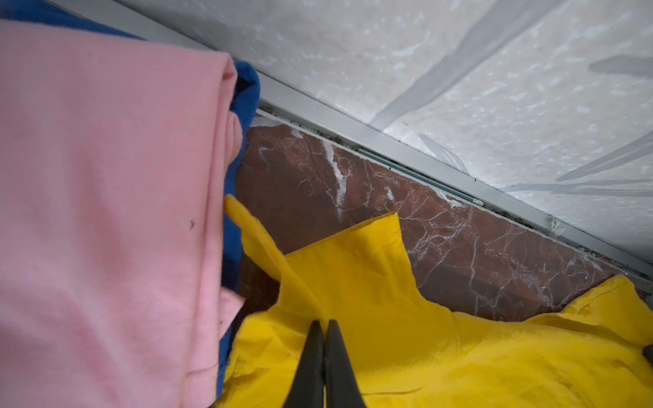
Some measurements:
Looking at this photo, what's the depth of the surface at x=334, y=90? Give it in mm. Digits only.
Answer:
205
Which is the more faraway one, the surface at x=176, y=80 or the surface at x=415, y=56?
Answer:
surface at x=415, y=56
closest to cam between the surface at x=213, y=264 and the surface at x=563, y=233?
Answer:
surface at x=213, y=264
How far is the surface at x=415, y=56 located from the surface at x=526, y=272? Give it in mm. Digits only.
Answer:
290
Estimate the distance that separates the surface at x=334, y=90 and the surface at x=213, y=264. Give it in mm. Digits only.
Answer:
164
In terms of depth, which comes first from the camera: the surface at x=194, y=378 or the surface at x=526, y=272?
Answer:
surface at x=194, y=378
